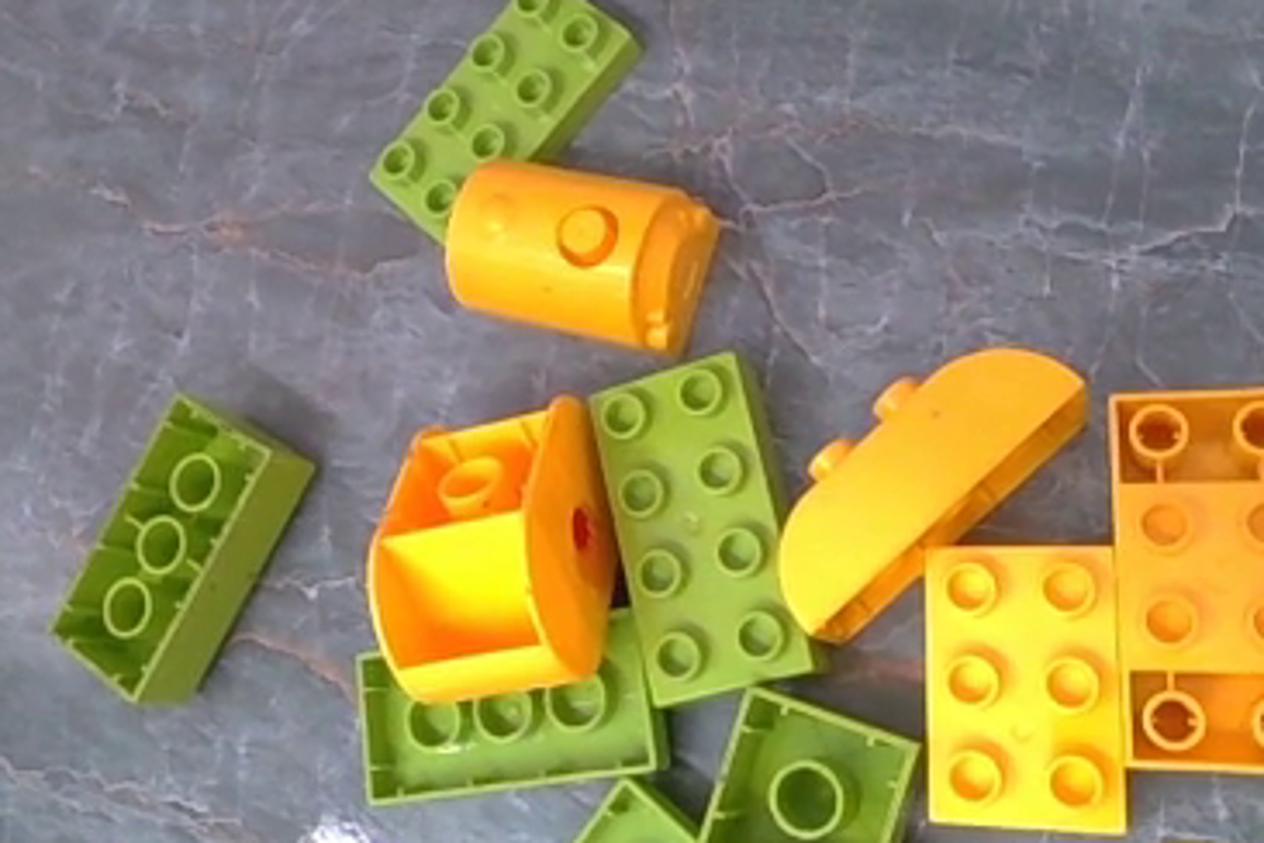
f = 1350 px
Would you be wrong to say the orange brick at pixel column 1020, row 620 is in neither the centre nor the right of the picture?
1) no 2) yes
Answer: 2
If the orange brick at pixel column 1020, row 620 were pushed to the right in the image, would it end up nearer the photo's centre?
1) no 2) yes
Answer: 1
